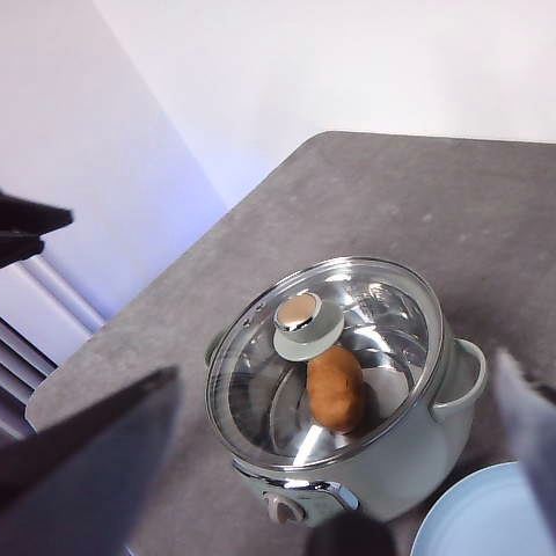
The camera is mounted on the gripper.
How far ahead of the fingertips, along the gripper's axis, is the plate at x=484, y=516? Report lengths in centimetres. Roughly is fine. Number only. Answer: 24
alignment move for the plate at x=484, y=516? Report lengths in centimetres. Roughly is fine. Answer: right 12 and down 29
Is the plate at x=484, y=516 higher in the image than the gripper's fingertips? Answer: no
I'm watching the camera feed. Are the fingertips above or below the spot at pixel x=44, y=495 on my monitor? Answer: above
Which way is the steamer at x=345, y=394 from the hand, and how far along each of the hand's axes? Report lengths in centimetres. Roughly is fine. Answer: right 0, down 21 and forward 30
